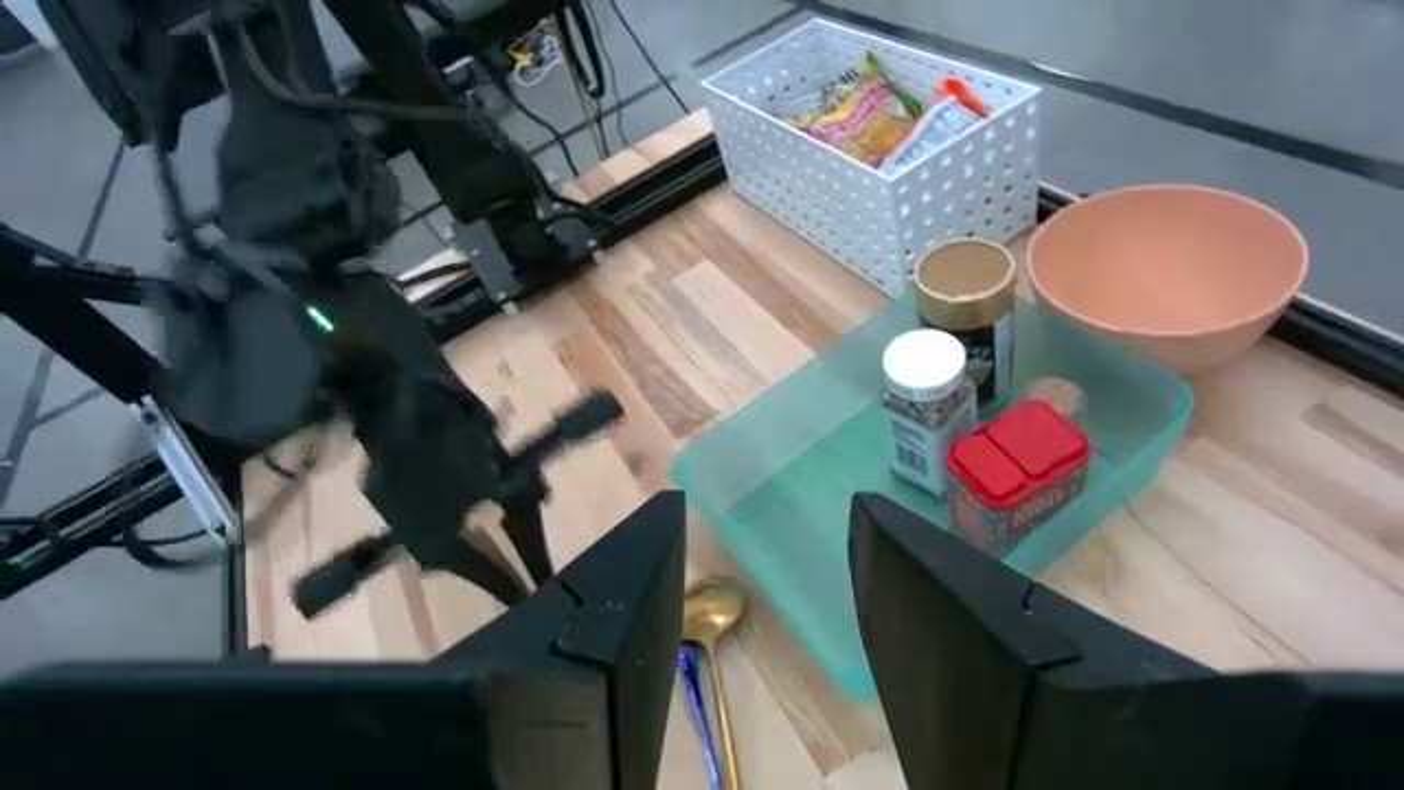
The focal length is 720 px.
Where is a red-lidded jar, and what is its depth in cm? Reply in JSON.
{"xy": [1016, 461], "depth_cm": 37.1}
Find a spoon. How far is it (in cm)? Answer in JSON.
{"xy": [714, 606], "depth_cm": 44.6}
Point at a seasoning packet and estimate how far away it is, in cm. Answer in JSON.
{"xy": [861, 113], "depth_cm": 63.2}
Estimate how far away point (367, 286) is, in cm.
33.8
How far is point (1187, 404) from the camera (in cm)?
38.2
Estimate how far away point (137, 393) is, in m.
0.628
